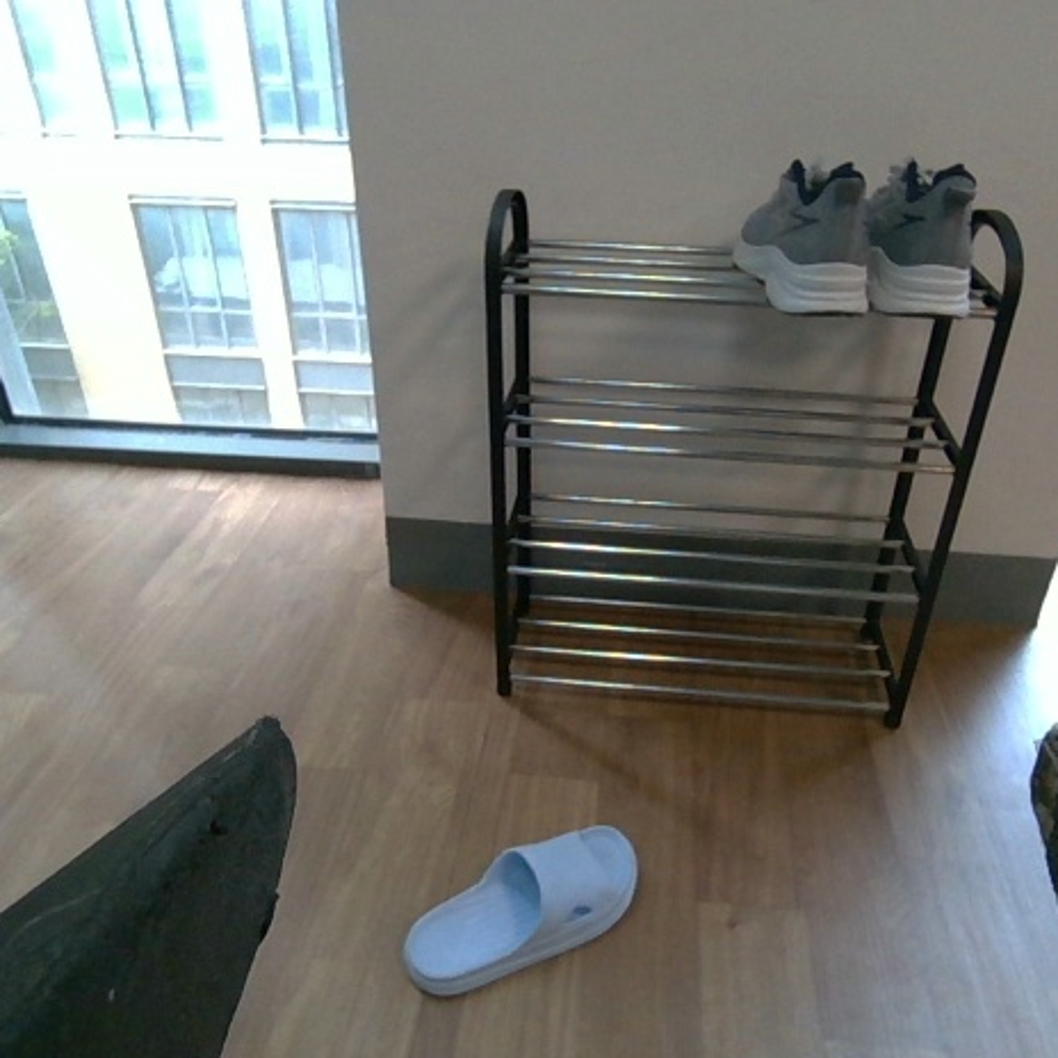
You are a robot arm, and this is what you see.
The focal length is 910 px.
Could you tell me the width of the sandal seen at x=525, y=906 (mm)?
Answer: 95
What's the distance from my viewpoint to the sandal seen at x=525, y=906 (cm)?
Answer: 79.0
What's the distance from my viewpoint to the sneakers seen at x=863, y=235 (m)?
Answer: 0.729
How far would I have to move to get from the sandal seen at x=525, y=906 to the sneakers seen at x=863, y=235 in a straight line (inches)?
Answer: 24.7
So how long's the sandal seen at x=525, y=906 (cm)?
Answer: 22.2
